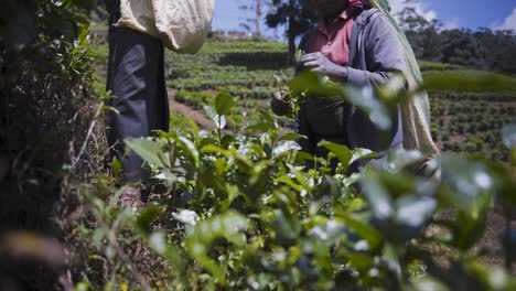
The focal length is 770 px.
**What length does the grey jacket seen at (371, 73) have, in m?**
0.658 m.

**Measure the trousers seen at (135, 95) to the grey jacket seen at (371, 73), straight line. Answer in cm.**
104.0 cm.

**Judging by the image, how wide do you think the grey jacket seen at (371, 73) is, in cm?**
46.8 cm.

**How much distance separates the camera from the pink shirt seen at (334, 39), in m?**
3.621 m.

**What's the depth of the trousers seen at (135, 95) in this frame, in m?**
3.413 m.

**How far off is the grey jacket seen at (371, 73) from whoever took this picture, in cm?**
332.7 cm.

